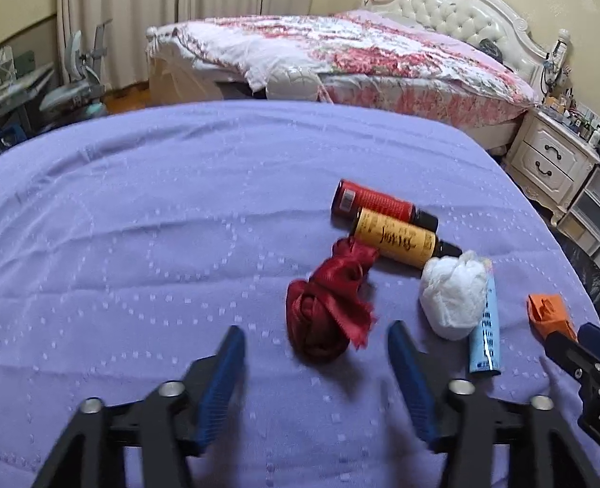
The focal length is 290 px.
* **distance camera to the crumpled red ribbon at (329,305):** 4.7 inches
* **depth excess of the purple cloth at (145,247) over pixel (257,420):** 2.3 inches
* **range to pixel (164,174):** 8.5 inches
